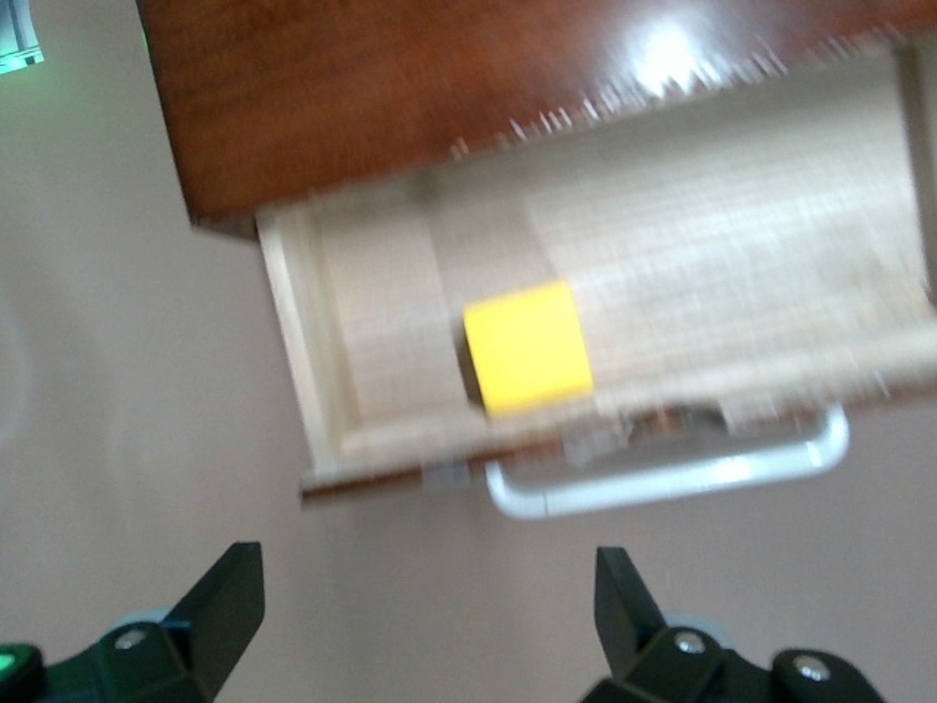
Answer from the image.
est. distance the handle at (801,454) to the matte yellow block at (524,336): 5.3 inches
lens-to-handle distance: 9.9 inches
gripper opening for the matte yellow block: 1.9 inches
